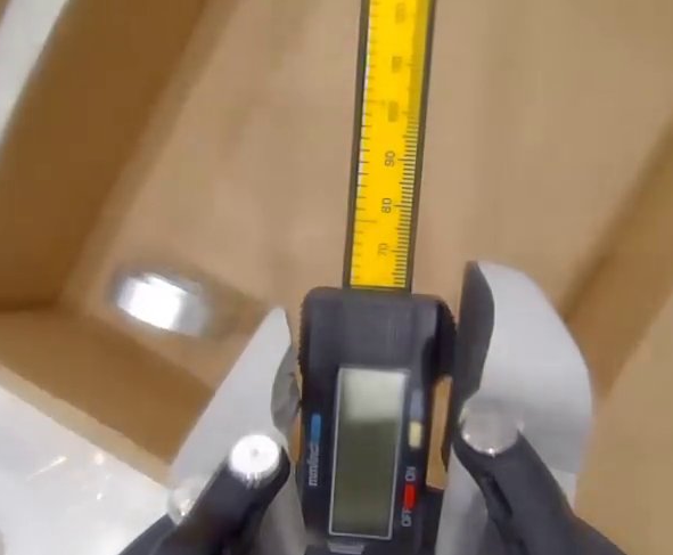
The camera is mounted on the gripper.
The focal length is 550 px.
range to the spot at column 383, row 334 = 11.1 centimeters
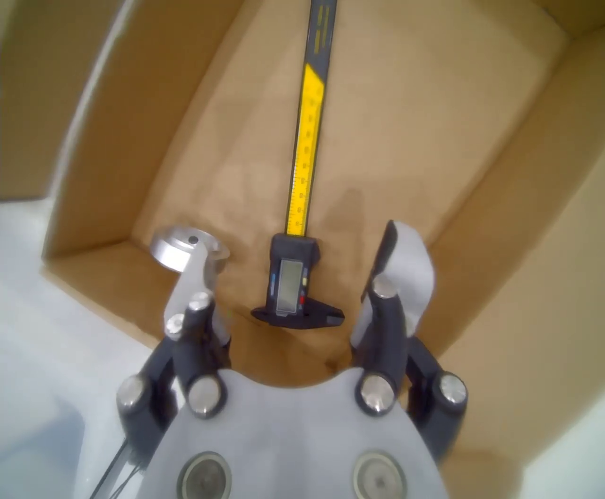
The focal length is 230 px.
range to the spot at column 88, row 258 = 14.2 centimeters
